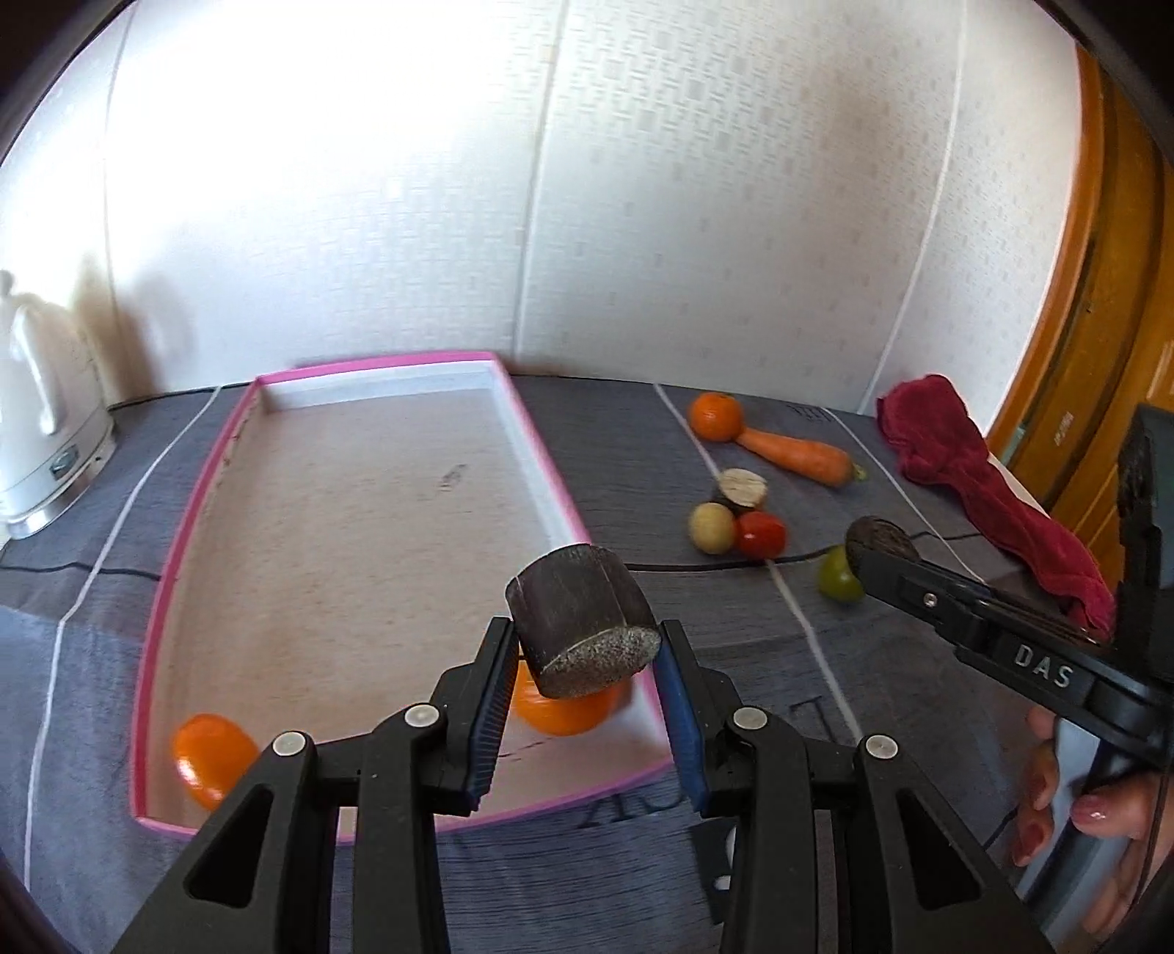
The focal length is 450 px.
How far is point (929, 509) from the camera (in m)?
0.315
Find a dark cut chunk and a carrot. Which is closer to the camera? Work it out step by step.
Dark cut chunk: at (580, 624), depth ≈ 9.9 cm
Carrot: at (796, 455), depth ≈ 30.3 cm
Comparison: 9.9 < 30.3
Answer: dark cut chunk
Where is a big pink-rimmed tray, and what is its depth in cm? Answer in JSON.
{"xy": [546, 470], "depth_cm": 22.1}
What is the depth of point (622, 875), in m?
0.113
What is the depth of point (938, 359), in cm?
41.3
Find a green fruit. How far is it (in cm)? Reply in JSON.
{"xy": [839, 580], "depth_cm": 20.8}
